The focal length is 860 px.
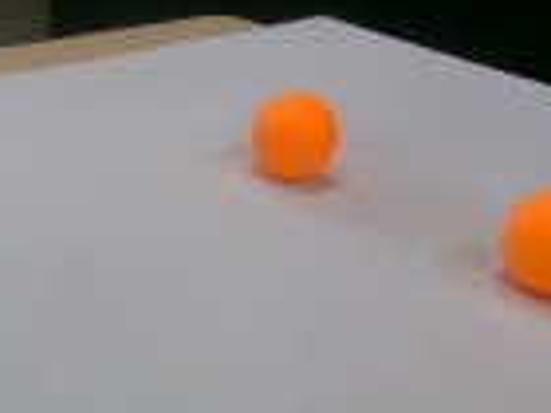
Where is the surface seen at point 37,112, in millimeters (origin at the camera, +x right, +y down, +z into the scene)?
(-125, -50, 438)

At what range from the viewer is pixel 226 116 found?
0.47 meters

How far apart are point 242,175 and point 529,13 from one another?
685mm

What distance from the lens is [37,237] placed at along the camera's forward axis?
323 millimetres

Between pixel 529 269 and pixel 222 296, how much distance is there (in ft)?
0.38

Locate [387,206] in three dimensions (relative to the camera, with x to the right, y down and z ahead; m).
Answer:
(0.048, 0.001, 0.403)

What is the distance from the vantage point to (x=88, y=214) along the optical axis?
13.73 inches

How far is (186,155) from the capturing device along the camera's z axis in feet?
1.37

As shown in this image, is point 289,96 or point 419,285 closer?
point 419,285

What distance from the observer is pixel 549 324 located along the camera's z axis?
1.090ft

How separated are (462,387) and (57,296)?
137mm

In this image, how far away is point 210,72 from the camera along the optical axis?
0.54m

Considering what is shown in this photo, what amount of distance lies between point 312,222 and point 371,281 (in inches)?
1.93

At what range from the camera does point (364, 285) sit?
33.5 cm

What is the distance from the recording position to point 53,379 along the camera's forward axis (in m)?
0.25

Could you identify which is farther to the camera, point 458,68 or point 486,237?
point 458,68

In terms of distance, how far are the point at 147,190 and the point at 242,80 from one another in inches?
6.83

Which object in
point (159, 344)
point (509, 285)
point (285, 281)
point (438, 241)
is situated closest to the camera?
point (159, 344)

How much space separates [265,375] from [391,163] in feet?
0.67

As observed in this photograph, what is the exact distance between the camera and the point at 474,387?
287 millimetres

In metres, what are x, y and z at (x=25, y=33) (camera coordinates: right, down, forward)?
(-0.548, -0.382, 1.841)

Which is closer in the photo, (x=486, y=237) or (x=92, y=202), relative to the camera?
(x=92, y=202)

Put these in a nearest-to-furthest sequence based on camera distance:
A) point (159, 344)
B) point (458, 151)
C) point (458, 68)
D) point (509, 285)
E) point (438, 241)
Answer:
point (159, 344) < point (509, 285) < point (438, 241) < point (458, 151) < point (458, 68)
